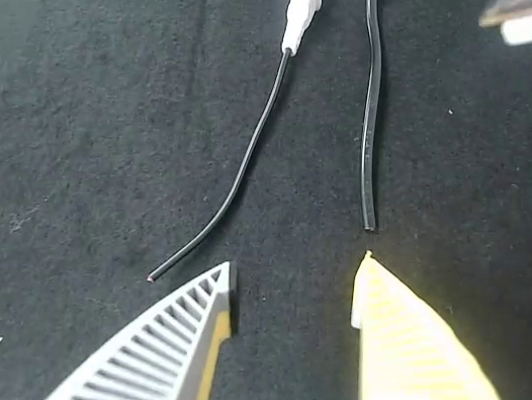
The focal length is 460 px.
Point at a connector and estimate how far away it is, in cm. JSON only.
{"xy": [304, 2], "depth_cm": 22.7}
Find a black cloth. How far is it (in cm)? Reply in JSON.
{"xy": [107, 85], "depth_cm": 24.3}
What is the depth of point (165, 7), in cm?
26.1
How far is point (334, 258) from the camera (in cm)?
18.5
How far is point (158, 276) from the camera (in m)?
0.185
